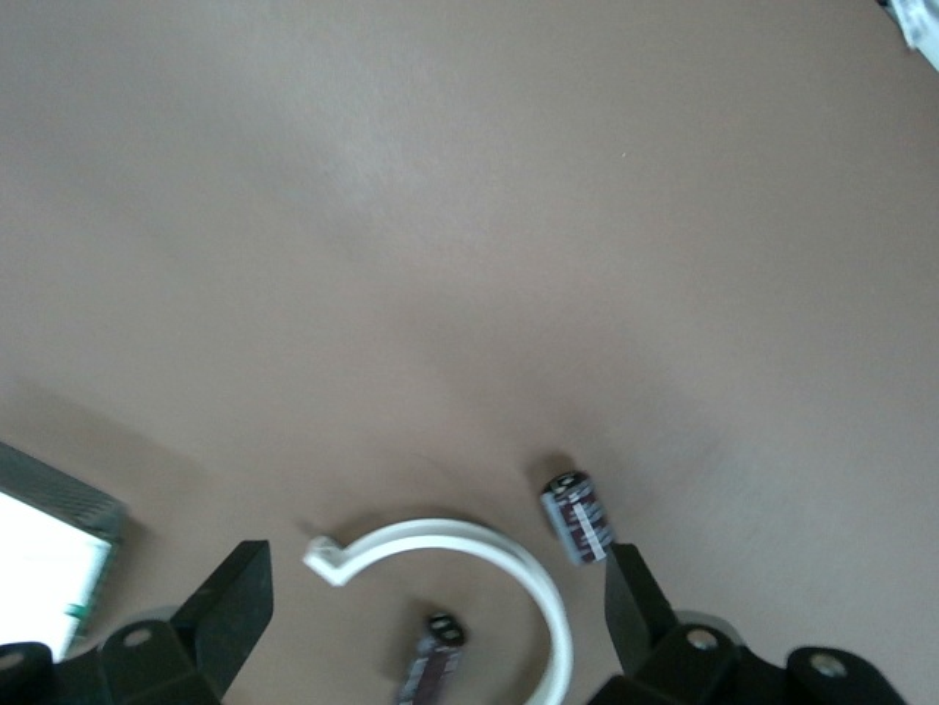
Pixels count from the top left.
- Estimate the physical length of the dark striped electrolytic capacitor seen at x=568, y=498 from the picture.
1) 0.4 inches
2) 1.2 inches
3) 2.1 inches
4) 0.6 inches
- 3
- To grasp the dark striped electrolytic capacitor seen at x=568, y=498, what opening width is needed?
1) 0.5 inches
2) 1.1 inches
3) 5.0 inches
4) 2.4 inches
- 2
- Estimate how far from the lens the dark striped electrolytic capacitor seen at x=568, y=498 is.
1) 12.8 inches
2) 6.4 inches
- 1
